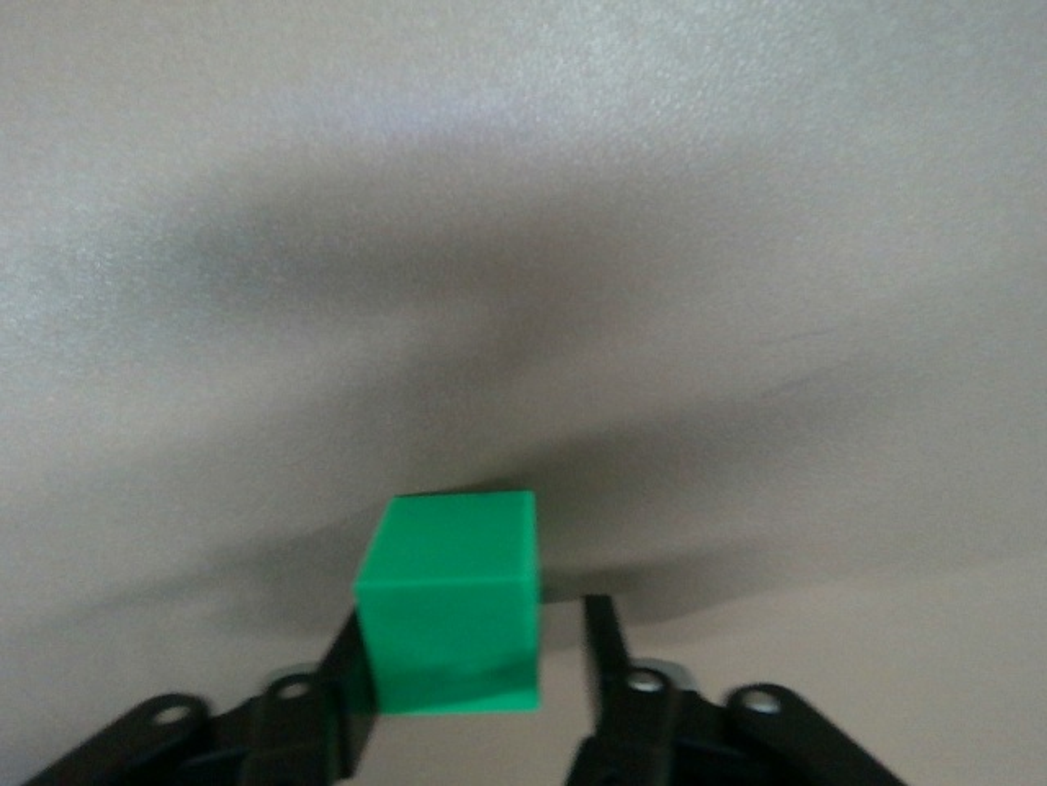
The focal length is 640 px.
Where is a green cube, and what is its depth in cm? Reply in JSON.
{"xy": [449, 573], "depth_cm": 12.2}
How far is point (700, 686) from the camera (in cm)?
17.5
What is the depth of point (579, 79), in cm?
12.2
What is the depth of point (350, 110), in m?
0.12
